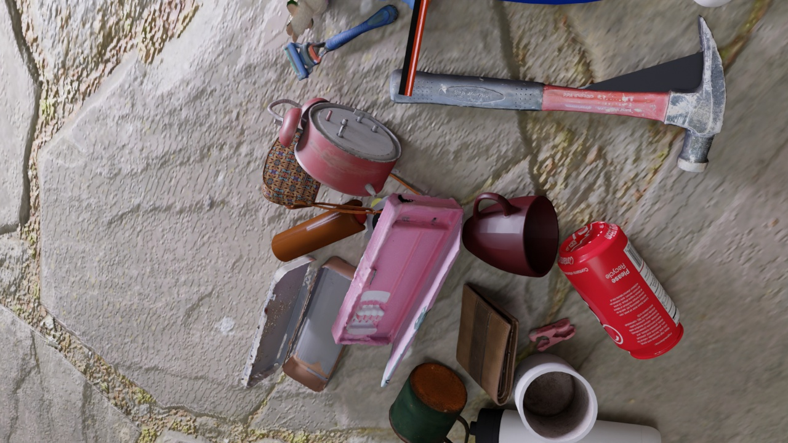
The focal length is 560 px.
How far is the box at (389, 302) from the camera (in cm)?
66.6
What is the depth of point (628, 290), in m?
0.567
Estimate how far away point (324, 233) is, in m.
0.704
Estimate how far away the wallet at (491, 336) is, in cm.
68.6
